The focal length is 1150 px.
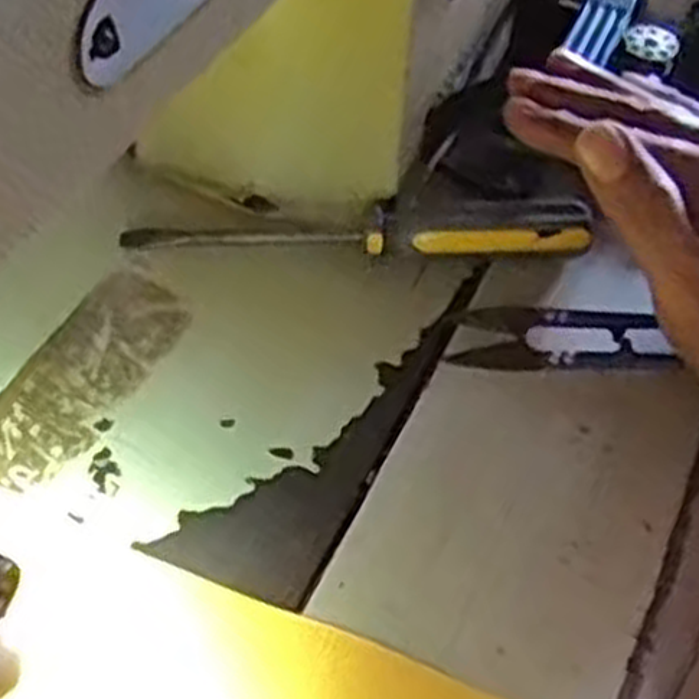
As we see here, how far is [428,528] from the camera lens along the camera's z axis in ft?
1.170

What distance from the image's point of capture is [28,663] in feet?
1.030

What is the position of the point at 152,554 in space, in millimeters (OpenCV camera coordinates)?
(-59, 61, 339)

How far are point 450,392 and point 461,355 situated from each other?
0.055 feet

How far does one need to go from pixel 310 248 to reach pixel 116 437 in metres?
0.106

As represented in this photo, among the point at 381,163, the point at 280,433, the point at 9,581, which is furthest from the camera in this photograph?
the point at 381,163

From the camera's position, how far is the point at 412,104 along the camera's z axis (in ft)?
1.333

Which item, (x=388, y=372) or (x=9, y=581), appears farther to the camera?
(x=388, y=372)

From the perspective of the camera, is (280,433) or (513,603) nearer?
(513,603)

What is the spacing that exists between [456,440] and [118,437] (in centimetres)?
11.0

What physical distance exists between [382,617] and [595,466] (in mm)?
90

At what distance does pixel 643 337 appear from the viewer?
0.407 meters

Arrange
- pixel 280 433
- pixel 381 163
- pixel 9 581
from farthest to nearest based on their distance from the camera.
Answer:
pixel 381 163 → pixel 280 433 → pixel 9 581

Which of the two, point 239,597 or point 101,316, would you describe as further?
point 101,316

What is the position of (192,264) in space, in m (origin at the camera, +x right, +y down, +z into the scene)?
(-0.057, -0.031, 0.417)

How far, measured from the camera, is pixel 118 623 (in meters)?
0.323

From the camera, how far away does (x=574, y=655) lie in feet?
1.079

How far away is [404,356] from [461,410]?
0.030m

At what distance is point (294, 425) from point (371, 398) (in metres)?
0.029

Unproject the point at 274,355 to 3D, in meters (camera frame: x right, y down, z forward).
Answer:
(-0.026, 0.002, 0.400)

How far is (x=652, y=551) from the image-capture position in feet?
1.170

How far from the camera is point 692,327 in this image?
0.367 meters

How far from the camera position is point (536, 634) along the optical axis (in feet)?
1.093
